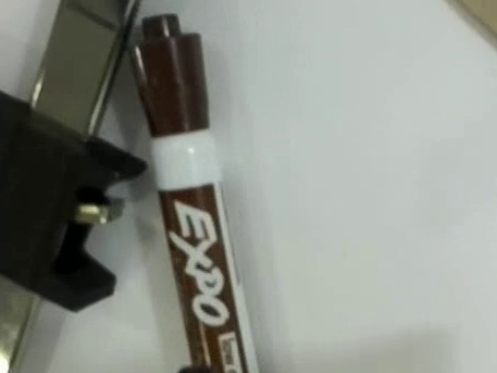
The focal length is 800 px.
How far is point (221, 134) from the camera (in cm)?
20.2
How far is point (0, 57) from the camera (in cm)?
20.5
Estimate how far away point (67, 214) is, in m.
0.19
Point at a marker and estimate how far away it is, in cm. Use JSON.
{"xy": [169, 54], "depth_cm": 18.5}
